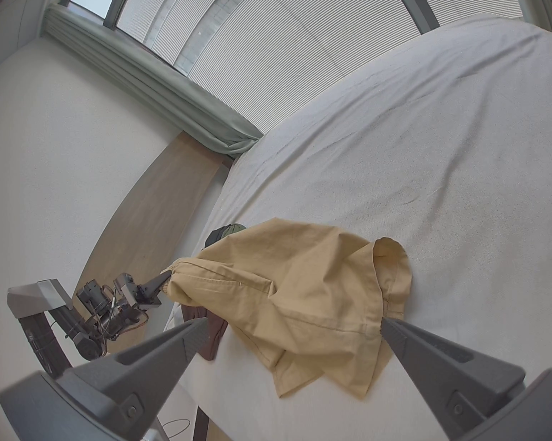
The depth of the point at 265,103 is 118.5 centimeters.
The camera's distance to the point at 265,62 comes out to 95.9 centimeters.
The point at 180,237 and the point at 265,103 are 105.2 centimeters apart.
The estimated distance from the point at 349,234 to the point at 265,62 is 125.3 centimeters.
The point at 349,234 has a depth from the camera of 25.1 centimeters.
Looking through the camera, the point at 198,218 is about 120.2 centimeters away.
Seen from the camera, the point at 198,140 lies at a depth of 126.1 centimeters.
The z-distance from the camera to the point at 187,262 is 33.6 centimeters.
